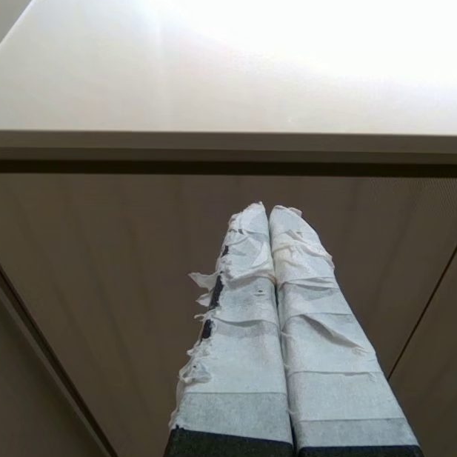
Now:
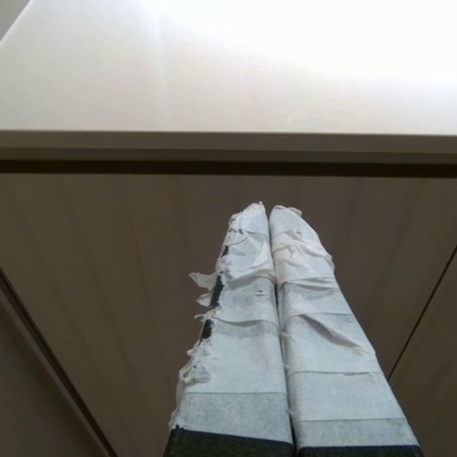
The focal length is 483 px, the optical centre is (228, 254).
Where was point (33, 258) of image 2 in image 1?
[34, 258]
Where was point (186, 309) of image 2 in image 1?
[186, 308]
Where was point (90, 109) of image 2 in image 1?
[91, 109]
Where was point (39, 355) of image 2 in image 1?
[40, 355]
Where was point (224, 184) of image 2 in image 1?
[224, 183]
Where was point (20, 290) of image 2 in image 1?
[21, 290]
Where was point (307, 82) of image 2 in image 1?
[307, 82]
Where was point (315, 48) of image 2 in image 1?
[316, 48]
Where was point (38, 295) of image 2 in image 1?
[39, 295]
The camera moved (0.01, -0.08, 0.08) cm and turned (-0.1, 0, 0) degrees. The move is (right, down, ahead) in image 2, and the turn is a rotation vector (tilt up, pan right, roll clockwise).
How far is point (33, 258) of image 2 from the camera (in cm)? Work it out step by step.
In image 1: (34, 258)
Lens distortion: small
Without the rotation = (34, 258) rotated by (0.1, 0, 0) degrees = (34, 257)
Disparity in x = 34 - 33 = 1 px, too small to triangulate
Estimated depth ≈ 40.2 cm
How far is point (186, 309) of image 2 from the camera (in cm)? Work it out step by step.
In image 1: (186, 308)
Lens distortion: small
Without the rotation = (186, 308) rotated by (0.1, 0, 0) degrees = (186, 307)
Disparity in y = 307 - 309 = -2 px, too small to triangulate
Estimated depth ≈ 45.2 cm
